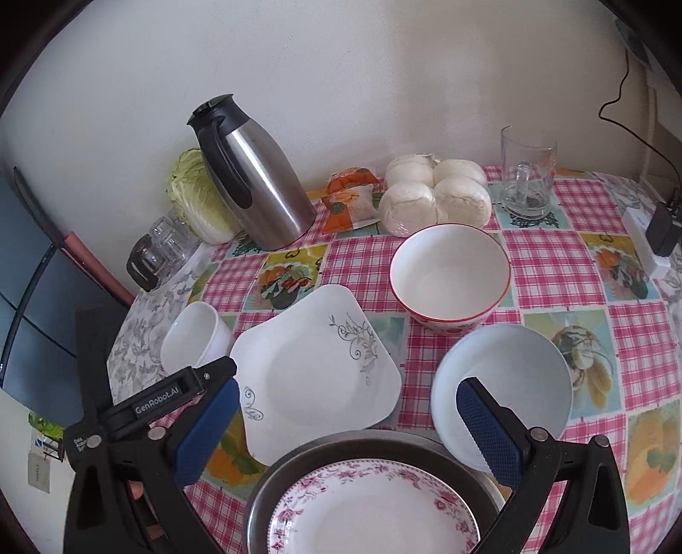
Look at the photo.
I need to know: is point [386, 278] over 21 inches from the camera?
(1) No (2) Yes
(1)
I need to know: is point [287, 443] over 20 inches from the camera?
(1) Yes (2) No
(2)
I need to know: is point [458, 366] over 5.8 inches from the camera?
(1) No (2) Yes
(2)
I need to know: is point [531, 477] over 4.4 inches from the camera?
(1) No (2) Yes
(1)
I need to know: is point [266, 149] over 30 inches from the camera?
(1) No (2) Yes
(1)
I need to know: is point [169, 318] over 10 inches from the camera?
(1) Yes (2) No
(1)
